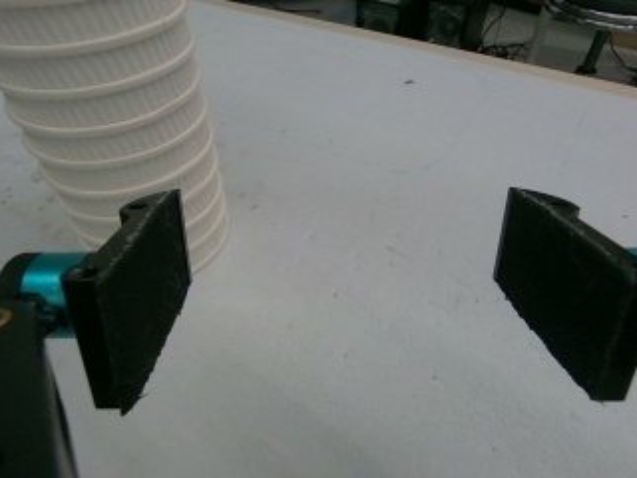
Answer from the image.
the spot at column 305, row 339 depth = 20 cm
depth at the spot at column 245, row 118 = 34 cm
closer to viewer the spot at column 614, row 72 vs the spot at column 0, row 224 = The spot at column 0, row 224
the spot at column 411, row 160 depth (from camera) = 29 cm
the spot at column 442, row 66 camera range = 40 cm
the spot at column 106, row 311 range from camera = 7 cm
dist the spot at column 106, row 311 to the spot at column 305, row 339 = 13 cm
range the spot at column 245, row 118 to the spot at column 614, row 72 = 207 cm
